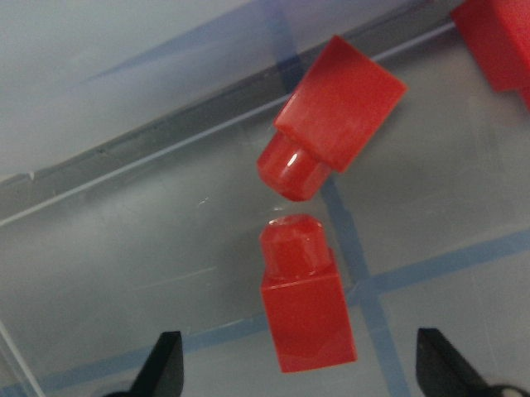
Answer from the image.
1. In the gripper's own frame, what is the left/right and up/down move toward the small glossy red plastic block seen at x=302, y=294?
0.0 in right and 0.9 in up
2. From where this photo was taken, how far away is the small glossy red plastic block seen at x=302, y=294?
5.7 in
